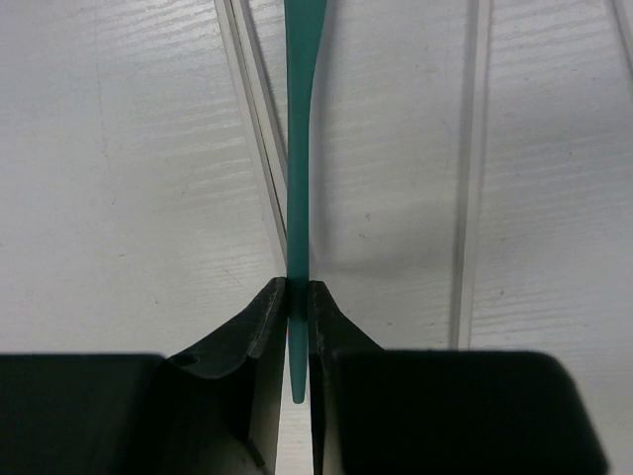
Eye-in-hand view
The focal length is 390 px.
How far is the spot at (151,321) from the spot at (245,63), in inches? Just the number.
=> 4.9
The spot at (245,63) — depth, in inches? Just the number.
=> 5.2
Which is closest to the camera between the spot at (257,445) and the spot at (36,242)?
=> spot at (257,445)
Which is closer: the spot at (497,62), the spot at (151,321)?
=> spot at (497,62)
